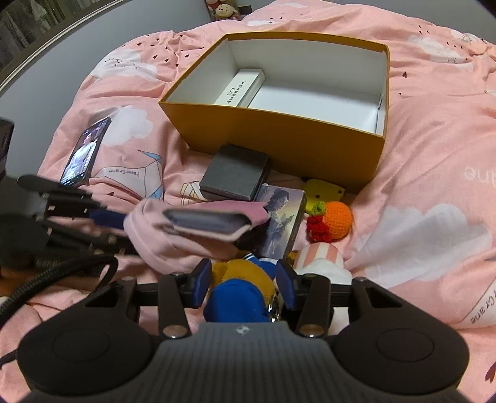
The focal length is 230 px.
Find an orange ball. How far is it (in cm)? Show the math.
Location: (338, 217)
Edges: (328, 201), (347, 234)
Apparent size = sqrt((347 - 328)^2 + (234 - 201)^2) = 38 px
Real size: about 4.1 cm
Depth = focal length * real size / apparent size = 230 * 4.1 / 38 = 24.8 cm
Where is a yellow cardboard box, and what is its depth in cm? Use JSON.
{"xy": [317, 113], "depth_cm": 35.1}
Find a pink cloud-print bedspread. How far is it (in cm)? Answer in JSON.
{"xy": [421, 237], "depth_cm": 16.1}
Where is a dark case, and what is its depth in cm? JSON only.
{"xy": [235, 175], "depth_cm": 28.9}
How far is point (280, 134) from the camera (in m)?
0.25
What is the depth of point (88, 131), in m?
0.34
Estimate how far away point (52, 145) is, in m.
0.33
